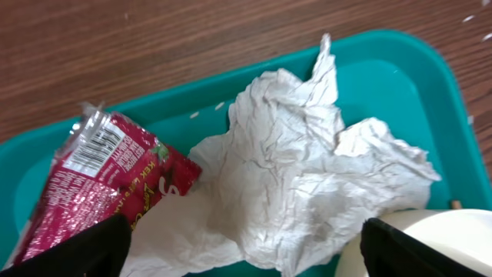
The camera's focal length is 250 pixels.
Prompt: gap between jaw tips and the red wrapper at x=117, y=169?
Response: 8.8 centimetres

